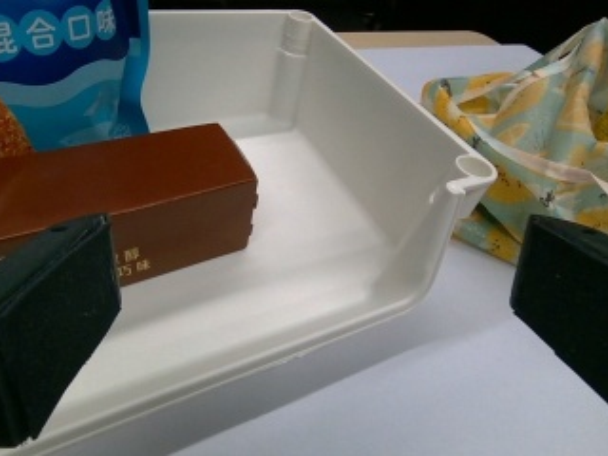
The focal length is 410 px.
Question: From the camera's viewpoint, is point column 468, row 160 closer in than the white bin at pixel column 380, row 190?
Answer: yes

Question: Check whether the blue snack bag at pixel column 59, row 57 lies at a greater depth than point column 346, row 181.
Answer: no

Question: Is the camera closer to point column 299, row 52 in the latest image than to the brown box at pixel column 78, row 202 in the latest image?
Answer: no

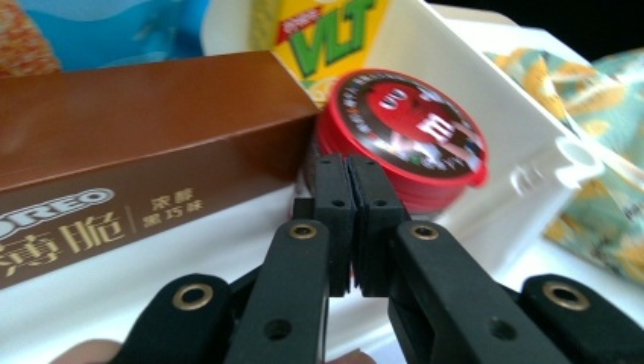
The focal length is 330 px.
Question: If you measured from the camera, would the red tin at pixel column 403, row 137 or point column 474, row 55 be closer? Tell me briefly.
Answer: I'd say the red tin at pixel column 403, row 137.

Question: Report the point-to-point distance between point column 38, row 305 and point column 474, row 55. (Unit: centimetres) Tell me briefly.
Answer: Around 22.1 centimeters.

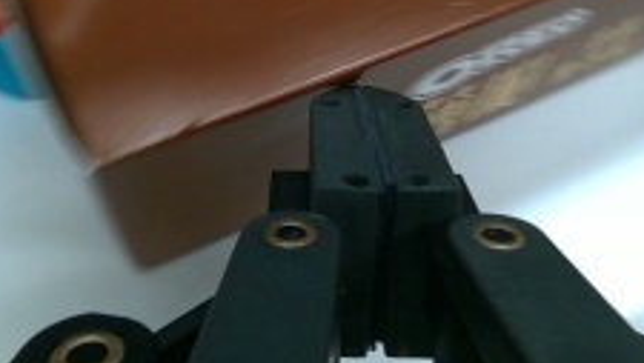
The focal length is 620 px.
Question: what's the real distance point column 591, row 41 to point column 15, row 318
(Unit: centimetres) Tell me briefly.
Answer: Looks like 14.0 centimeters.

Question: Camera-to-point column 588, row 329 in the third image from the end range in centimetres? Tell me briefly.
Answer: 7.7 centimeters or so.

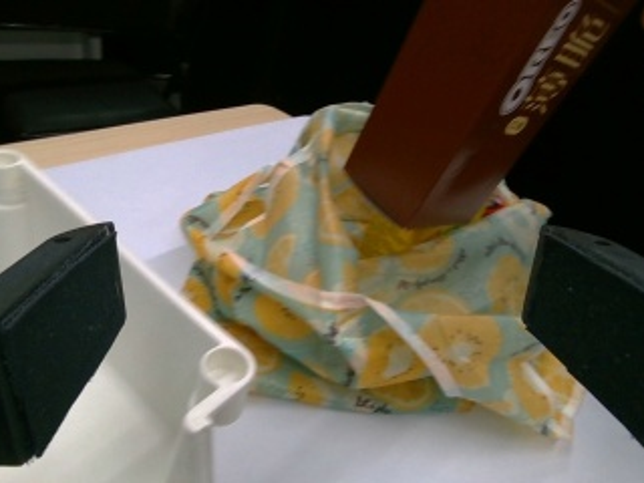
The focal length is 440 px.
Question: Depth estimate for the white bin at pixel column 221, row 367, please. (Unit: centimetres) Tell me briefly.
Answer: About 15.5 centimeters.

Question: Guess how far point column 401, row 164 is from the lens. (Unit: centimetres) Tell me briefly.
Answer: 20.6 centimeters.

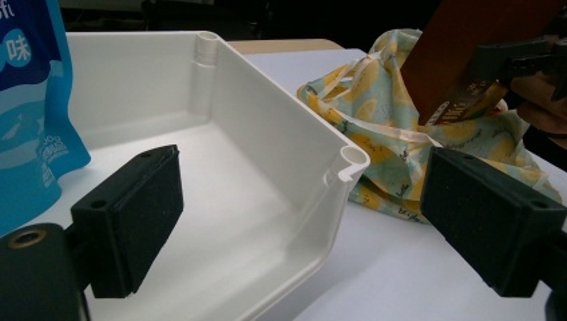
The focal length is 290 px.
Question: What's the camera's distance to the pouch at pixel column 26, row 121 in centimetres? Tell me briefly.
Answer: Around 14.8 centimeters.

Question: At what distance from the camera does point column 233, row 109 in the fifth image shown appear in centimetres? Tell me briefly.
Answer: The camera is 26.4 centimeters from point column 233, row 109 in the fifth image shown.

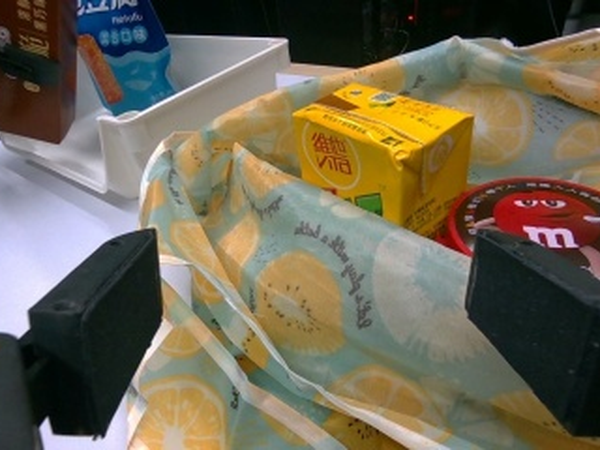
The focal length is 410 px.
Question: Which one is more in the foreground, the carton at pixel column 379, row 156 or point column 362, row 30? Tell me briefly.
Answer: It's the carton at pixel column 379, row 156.

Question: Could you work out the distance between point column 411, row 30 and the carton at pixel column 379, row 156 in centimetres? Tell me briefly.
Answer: Roughly 207.9 centimeters.

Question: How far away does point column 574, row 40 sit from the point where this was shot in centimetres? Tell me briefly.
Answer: About 21.8 centimeters.

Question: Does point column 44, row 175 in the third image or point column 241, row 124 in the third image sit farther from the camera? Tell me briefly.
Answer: Point column 44, row 175 in the third image sits farther back.

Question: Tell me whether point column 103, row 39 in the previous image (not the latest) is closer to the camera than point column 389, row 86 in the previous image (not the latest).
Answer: yes

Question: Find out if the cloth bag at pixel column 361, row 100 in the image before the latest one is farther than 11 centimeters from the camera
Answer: yes

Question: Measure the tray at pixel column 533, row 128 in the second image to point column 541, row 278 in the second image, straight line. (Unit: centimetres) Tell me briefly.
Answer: It comes to 11.2 centimeters.

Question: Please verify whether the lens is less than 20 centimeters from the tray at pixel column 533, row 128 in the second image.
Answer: yes

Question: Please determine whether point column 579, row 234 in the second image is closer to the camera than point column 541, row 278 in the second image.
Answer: no

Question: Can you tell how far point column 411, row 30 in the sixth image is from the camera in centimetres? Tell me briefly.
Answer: About 195.7 centimeters from the camera.

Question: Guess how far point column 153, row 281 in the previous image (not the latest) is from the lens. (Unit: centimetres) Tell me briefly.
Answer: That's 17.1 centimeters.

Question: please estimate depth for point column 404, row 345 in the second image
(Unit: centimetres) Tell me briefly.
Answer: About 7.2 centimeters.

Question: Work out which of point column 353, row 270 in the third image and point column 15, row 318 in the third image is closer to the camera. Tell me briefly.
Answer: Point column 353, row 270 in the third image.

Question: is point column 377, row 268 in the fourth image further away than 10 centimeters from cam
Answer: yes

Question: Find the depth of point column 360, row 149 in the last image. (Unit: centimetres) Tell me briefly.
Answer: That's 15.6 centimeters.

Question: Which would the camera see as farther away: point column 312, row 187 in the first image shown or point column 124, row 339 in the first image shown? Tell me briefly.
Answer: It's point column 312, row 187 in the first image shown.

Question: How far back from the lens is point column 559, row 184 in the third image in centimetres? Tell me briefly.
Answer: 15.6 centimeters.

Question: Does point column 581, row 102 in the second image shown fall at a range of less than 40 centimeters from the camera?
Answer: yes

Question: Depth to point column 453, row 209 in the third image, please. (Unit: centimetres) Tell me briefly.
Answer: Depth: 7.8 centimeters.

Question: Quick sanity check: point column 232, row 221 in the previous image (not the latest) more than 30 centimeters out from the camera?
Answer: no

